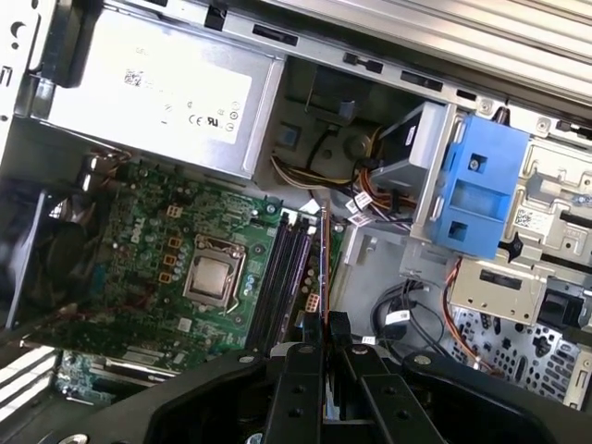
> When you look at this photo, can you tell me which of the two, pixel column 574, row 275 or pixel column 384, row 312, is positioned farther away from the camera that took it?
pixel column 384, row 312
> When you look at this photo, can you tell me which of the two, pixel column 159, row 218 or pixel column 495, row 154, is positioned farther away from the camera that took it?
pixel column 159, row 218
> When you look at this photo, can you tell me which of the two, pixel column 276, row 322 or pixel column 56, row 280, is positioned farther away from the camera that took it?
pixel column 276, row 322
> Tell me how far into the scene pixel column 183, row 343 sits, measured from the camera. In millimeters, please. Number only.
356
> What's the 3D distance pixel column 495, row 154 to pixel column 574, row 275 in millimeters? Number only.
99
